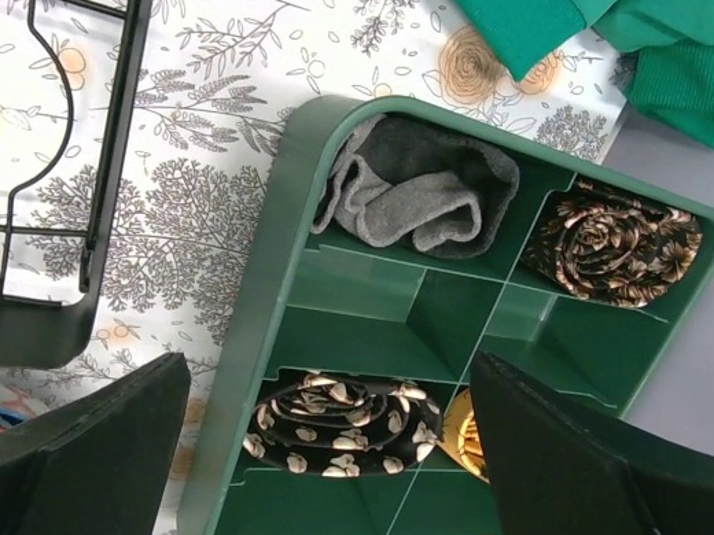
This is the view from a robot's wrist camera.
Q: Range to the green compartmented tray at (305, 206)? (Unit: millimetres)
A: 194 mm
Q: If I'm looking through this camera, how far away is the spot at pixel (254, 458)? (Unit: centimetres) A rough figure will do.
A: 26 cm
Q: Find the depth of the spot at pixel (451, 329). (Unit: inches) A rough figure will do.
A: 12 in
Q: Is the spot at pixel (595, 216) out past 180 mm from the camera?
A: Yep
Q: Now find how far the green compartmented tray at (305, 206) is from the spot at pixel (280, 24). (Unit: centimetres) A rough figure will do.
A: 10 cm
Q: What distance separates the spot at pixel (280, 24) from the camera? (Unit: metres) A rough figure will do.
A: 0.25 m
